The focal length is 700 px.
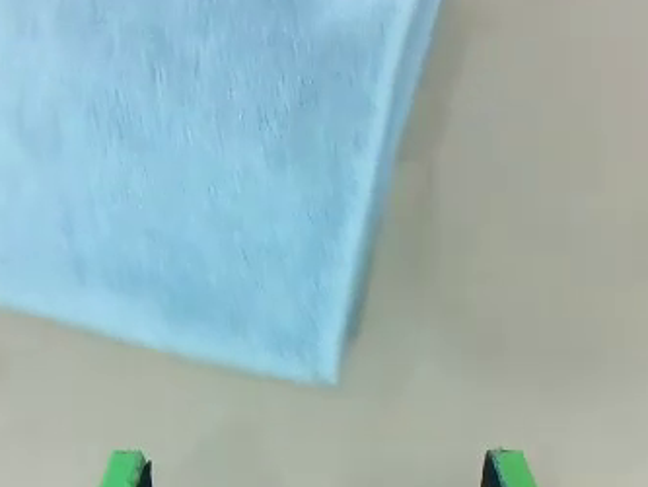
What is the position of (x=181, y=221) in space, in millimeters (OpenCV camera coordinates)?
(-47, -8, 233)

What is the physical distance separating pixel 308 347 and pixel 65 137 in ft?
0.36

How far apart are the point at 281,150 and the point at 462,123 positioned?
0.188 feet

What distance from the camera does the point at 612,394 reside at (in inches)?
9.25

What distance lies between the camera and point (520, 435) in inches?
9.59

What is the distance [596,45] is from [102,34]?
0.16 m

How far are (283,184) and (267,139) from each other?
0.01 m

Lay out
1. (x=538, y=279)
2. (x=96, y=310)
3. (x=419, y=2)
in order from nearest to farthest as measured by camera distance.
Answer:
(x=419, y=2) < (x=538, y=279) < (x=96, y=310)

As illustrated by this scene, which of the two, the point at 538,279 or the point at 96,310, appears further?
the point at 96,310

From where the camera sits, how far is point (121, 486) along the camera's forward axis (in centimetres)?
11.8

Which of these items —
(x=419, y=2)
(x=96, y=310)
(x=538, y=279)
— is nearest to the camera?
(x=419, y=2)

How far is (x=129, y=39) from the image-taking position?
8.53 inches

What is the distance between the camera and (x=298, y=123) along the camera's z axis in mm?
220

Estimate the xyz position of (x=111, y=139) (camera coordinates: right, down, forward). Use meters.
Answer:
(-0.070, -0.036, 0.227)

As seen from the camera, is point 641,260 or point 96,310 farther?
point 96,310

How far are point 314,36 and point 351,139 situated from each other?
3.4cm

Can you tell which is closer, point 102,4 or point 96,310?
point 102,4

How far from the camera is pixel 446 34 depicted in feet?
0.68

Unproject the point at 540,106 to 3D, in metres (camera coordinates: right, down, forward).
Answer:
(0.067, -0.043, 0.210)

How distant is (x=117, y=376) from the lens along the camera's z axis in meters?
0.26

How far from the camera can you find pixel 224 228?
0.763 ft

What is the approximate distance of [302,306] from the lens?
9.36 inches

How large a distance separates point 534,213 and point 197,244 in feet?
0.37
